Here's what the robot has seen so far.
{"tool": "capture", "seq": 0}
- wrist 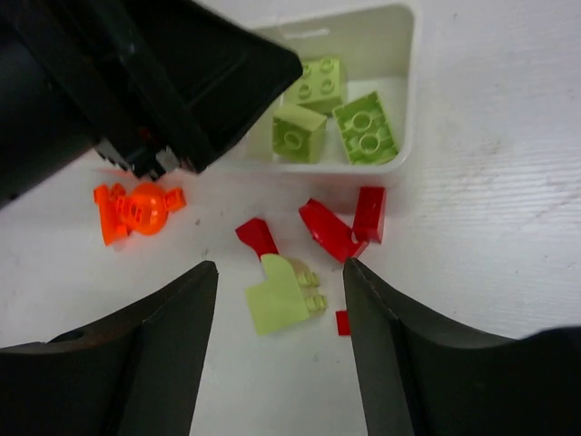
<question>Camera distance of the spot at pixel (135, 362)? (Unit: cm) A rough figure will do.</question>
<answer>7 centimetres</answer>
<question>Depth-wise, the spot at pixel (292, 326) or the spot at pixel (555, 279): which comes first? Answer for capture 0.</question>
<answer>the spot at pixel (555, 279)</answer>
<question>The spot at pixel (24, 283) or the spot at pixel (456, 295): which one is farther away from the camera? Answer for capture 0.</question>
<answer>the spot at pixel (24, 283)</answer>
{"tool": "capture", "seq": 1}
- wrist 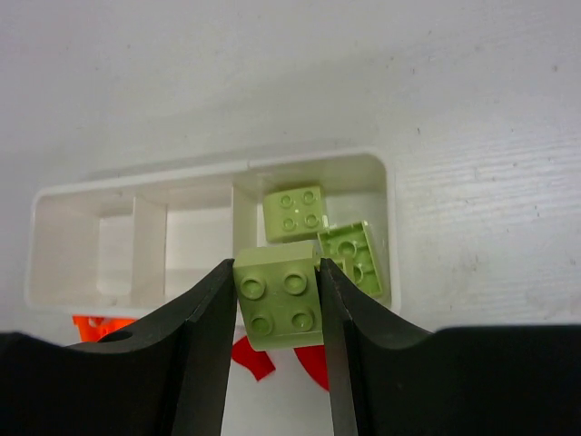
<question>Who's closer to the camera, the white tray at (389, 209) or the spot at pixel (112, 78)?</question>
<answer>the white tray at (389, 209)</answer>
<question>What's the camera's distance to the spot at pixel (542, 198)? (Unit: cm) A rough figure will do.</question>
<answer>22 centimetres</answer>
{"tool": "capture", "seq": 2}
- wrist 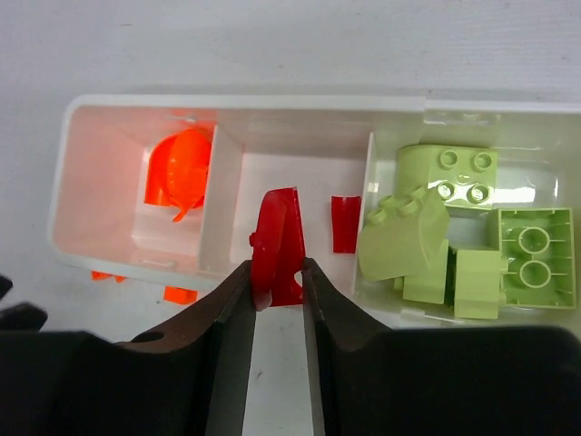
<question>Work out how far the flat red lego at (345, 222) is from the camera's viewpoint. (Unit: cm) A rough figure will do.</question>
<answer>20 centimetres</answer>
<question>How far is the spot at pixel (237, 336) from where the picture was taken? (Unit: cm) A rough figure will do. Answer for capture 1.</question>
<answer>27 centimetres</answer>
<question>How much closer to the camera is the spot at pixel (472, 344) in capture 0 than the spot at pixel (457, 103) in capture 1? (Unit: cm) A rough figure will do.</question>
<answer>18 centimetres</answer>
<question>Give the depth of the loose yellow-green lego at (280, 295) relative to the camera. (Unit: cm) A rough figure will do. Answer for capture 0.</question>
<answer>23 centimetres</answer>
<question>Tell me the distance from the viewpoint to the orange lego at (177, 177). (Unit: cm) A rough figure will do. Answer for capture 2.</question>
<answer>20 centimetres</answer>
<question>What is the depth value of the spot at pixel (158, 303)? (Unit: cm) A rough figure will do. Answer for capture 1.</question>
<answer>29 centimetres</answer>
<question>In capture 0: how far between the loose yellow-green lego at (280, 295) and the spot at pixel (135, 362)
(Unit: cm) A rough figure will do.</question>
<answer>16 centimetres</answer>
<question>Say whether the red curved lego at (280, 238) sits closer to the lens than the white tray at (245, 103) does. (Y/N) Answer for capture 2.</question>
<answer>Y</answer>
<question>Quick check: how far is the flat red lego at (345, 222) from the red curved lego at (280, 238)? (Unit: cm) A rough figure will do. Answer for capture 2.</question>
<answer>8 centimetres</answer>
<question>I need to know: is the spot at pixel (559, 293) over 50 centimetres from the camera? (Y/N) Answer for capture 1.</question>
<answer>N</answer>
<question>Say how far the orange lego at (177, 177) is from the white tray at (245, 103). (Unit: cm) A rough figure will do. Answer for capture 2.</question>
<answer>6 centimetres</answer>
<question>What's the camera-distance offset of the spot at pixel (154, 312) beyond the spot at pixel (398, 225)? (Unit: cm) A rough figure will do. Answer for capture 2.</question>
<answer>9 centimetres</answer>
